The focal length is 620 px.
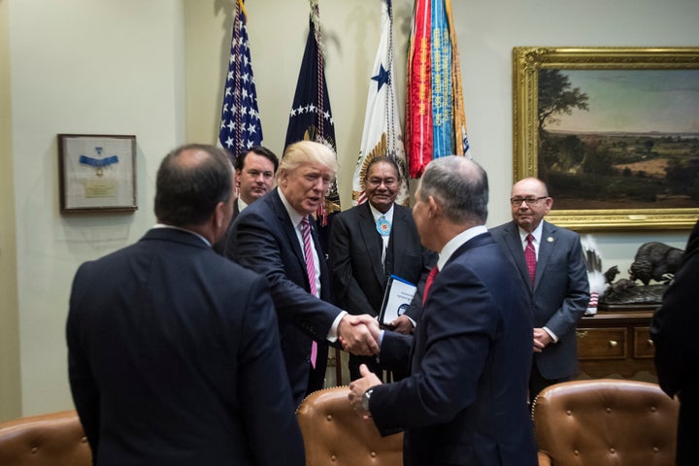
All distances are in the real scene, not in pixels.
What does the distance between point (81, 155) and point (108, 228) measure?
49 cm

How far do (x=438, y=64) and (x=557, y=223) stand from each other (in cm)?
165

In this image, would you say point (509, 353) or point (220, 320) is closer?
point (220, 320)

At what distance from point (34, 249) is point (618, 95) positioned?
14.9 feet

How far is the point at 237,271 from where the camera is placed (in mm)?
1479

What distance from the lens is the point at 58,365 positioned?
3967 millimetres

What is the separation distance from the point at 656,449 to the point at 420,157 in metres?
2.67

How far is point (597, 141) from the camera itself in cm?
508

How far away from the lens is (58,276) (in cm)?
394

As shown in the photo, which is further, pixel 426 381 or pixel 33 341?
pixel 33 341

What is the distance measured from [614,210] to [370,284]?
8.22 feet

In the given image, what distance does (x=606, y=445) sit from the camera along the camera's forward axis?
2412 millimetres

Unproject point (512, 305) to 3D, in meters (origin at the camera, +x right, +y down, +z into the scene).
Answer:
(0.46, 0.20, 1.73)

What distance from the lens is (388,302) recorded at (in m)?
3.36

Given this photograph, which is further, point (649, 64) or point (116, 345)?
point (649, 64)

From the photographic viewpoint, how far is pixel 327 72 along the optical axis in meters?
4.93

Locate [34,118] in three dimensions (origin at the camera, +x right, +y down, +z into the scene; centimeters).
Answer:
(-197, -71, 386)

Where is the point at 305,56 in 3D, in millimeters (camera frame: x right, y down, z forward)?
(-335, -1336, 4668)

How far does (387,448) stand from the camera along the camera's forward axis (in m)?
2.35

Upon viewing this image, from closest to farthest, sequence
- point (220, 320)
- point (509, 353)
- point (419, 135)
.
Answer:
1. point (220, 320)
2. point (509, 353)
3. point (419, 135)

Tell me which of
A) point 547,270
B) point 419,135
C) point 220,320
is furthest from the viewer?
point 419,135

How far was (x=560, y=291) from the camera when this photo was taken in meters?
3.62

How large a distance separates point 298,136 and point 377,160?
94cm
